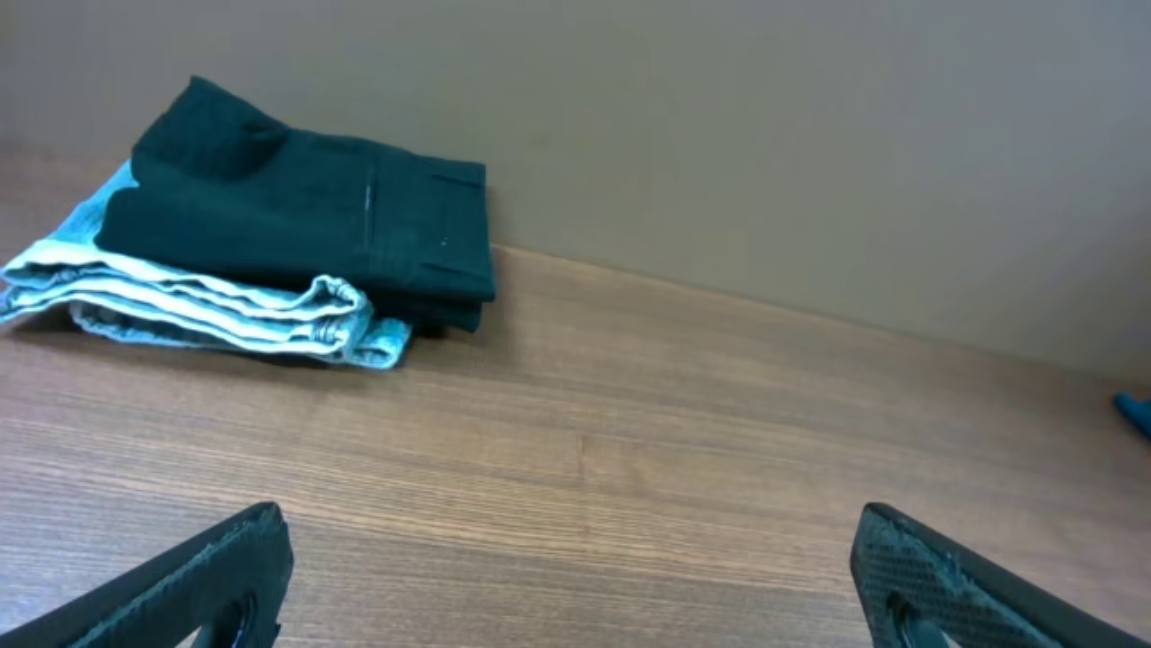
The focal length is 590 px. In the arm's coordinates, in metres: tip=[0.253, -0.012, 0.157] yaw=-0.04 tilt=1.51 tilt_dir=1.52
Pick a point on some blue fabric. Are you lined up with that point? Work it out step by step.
Blue fabric: pixel (146, 303)
Where the gripper would land if lowered vertically: below the picture
Error right in the picture ≈ -0.216 m
Error up in the picture ≈ 0.226 m
Picture right, in the arm's axes = (cos(yaw), sin(yaw)) = (cos(-0.04), sin(-0.04)) = (0.999, -0.040)
Picture up, in the arm's axes = (-sin(yaw), cos(yaw)) = (0.040, 0.999)
Move = error right · picture right + error up · picture up = -0.216 · (0.999, -0.040) + 0.226 · (0.040, 0.999) = (-0.207, 0.234) m
Target = tip + move = (0.253, -0.012) + (-0.207, 0.234) = (0.046, 0.222) m
Length of the move = √((-0.207)² + 0.234²) = 0.312 m
Lined up (within 0.02 m)? 0.312 ≥ 0.02, so no
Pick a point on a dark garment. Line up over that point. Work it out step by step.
Dark garment: pixel (270, 204)
Where the gripper would land if lowered vertically: below the picture
Error right in the picture ≈ -0.198 m
Error up in the picture ≈ 0.335 m
Picture right, in the arm's axes = (cos(yaw), sin(yaw)) = (cos(-0.04), sin(-0.04)) = (0.999, -0.040)
Picture up, in the arm's axes = (-sin(yaw), cos(yaw)) = (0.040, 0.999)
Move = error right · picture right + error up · picture up = -0.198 · (0.999, -0.040) + 0.335 · (0.040, 0.999) = (-0.184, 0.343) m
Target = tip + move = (0.253, -0.012) + (-0.184, 0.343) = (0.069, 0.331) m
Length of the move = √((-0.184)² + 0.343²) = 0.389 m
Already lined up (within 0.02 m)? 0.389 ≥ 0.02, so no
